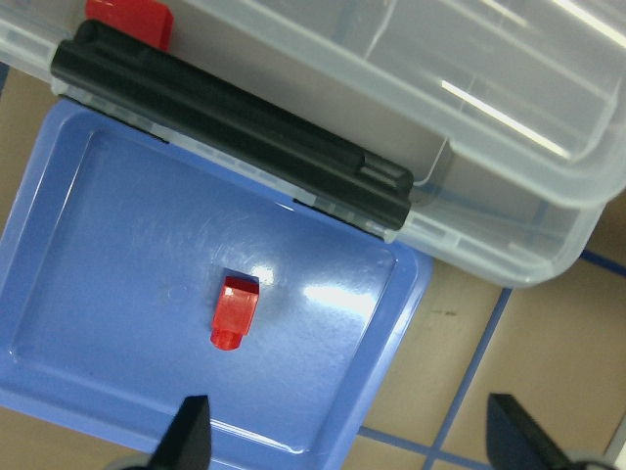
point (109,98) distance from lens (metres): 0.21
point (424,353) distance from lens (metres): 0.44
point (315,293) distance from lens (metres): 0.41
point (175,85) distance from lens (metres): 0.21
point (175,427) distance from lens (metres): 0.12
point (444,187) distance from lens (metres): 0.41
